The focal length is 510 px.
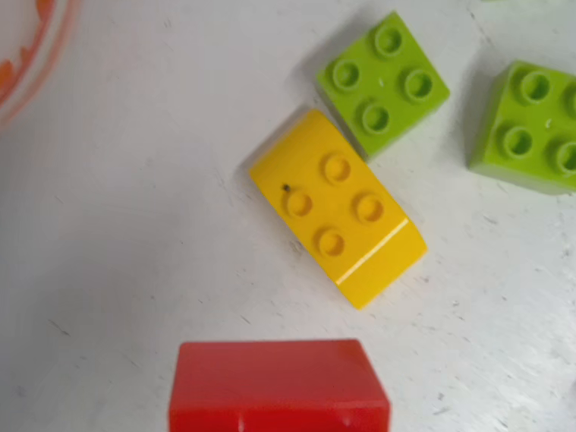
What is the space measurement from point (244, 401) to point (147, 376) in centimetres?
12.8

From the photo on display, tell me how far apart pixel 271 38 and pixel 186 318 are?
0.335 feet

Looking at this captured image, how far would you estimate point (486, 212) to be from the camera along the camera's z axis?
7.24 inches

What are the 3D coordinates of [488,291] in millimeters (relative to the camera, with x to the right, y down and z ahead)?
(69, 25, 184)

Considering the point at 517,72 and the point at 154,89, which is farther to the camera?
the point at 154,89

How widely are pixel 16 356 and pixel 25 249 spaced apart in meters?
0.04

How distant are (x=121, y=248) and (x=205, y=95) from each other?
63mm

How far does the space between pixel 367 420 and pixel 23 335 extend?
0.17m

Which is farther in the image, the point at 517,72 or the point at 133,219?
the point at 133,219

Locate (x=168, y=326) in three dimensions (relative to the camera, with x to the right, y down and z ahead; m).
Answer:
(-0.046, 0.040, 0.190)

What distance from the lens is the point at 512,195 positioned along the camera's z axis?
184mm

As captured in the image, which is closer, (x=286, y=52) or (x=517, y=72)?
(x=517, y=72)

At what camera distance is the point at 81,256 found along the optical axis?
0.19 meters

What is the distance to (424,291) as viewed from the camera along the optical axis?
0.18 metres

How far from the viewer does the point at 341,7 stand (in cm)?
18.7

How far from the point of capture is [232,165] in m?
0.19

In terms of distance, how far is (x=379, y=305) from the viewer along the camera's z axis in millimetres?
185

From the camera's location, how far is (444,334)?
18.5cm

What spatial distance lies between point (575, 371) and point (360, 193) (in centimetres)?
9.5

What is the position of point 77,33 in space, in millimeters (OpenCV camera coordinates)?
(-80, -64, 192)

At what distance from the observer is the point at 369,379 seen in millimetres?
82
